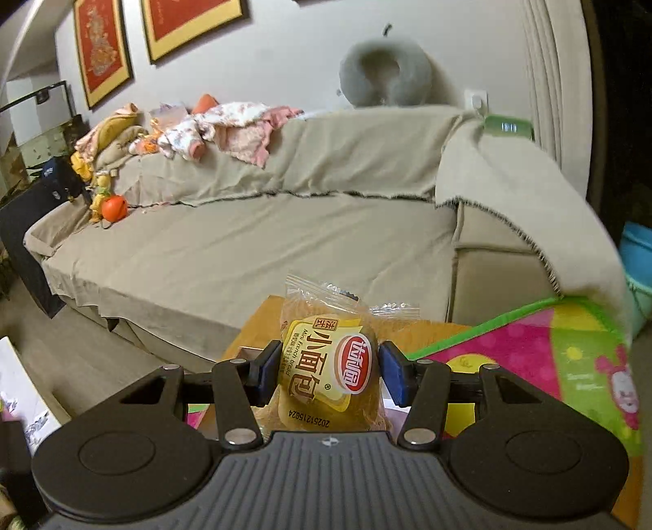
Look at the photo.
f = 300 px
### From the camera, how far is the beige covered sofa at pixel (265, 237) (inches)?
I'd estimate 30.9 inches.

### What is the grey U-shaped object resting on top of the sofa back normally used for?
Supporting the neck

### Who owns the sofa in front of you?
I can't tell who owns the sofa from the photo.

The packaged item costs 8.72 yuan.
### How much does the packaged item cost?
8.72 yuan

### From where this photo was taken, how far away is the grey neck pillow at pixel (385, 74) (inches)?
Around 33.3 inches.

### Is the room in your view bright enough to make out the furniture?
Yes, the room is lit well enough to see the furniture clearly.

